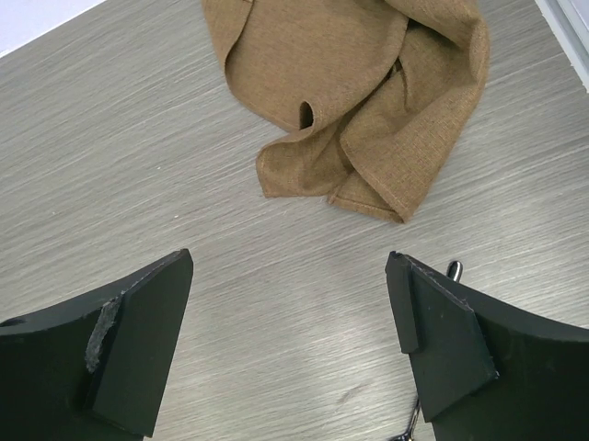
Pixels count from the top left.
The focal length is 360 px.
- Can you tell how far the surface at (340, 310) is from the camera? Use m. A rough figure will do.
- It's roughly 0.34 meters from the lens.
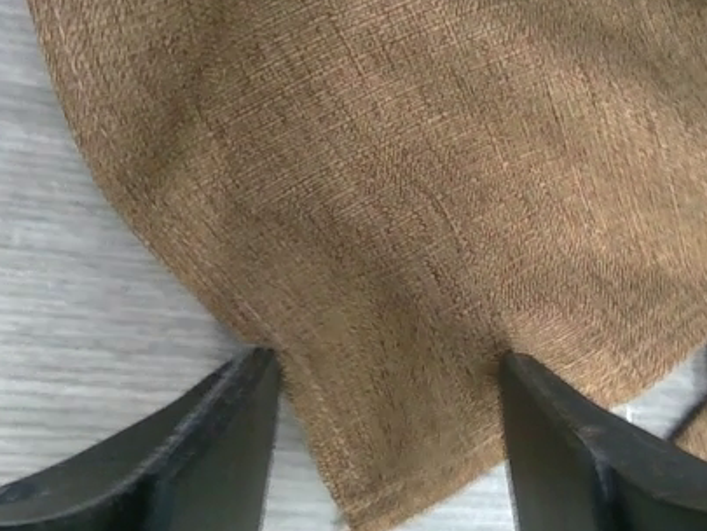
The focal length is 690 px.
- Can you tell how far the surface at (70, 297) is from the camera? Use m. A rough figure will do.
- It's roughly 0.15 meters from the lens.
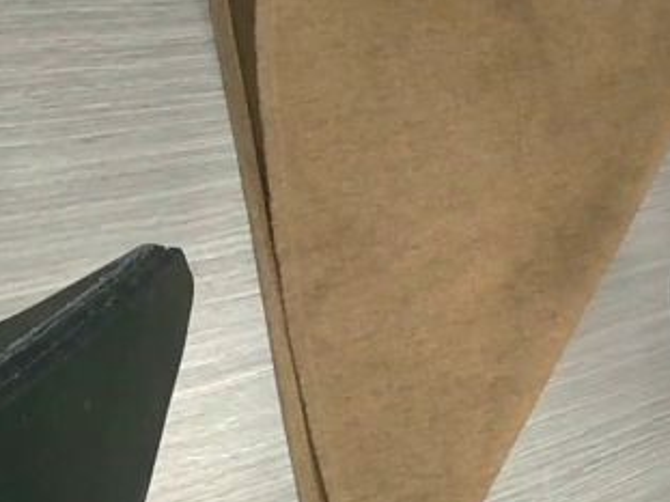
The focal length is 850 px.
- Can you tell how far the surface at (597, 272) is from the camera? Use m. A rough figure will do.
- It's roughly 0.45 meters from the lens.
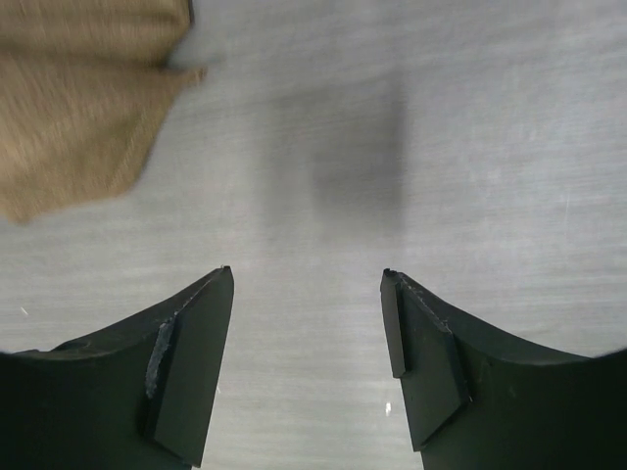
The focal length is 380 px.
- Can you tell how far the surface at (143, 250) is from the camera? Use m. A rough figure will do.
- It's roughly 0.22 meters from the lens.
